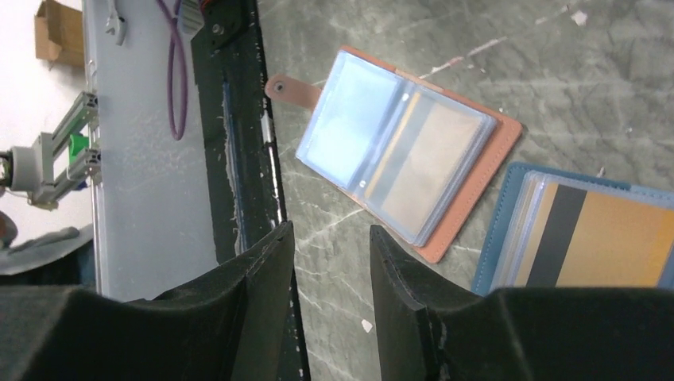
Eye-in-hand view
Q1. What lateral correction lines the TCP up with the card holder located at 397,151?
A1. Right: 0.044 m

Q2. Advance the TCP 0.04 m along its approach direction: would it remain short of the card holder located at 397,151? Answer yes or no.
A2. Yes

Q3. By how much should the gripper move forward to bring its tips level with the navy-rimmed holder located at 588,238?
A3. Approximately 0.009 m

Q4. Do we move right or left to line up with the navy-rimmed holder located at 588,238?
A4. Right

